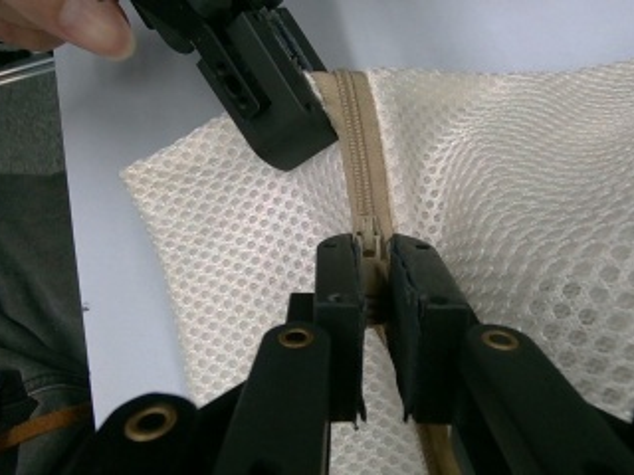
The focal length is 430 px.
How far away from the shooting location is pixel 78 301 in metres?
0.305

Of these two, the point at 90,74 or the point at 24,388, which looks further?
the point at 24,388

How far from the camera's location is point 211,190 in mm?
172

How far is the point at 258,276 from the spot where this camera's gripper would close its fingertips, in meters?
0.058

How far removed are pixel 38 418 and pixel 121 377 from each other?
0.508ft

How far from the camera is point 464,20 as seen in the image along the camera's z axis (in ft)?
0.693

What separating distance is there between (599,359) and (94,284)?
0.598ft

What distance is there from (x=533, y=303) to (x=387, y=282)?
44mm

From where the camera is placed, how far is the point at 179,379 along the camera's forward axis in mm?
167

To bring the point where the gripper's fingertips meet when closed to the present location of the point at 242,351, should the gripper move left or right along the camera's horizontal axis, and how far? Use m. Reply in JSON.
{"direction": "left", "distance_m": 0.038}

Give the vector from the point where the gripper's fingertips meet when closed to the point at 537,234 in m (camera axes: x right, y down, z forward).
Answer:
(0.054, -0.007, 0.014)

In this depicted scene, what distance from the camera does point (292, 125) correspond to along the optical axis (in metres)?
0.142

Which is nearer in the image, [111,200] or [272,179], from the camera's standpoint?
[272,179]

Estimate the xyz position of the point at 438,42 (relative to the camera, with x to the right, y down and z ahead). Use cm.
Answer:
(6.0, -9.5, 20.8)

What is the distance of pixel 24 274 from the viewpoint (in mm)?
302

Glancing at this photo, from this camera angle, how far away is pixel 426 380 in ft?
0.244

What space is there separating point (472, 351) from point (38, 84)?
4.256 ft

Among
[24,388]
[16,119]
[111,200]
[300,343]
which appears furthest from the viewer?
[16,119]

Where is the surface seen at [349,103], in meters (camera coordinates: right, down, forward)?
(0.012, -0.048, 0.154)

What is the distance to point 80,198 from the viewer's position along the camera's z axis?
0.200 m

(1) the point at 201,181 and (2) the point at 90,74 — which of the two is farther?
(2) the point at 90,74

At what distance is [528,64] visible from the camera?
19.8 centimetres

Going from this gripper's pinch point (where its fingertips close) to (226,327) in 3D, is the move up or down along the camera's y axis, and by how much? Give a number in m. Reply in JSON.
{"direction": "down", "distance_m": 0.027}

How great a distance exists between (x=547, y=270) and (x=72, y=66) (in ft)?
0.802

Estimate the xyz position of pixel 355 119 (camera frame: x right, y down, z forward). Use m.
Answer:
(0.014, -0.042, 0.152)

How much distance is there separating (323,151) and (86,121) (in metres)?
0.133

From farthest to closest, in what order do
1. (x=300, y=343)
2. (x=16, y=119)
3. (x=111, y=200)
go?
(x=16, y=119), (x=111, y=200), (x=300, y=343)
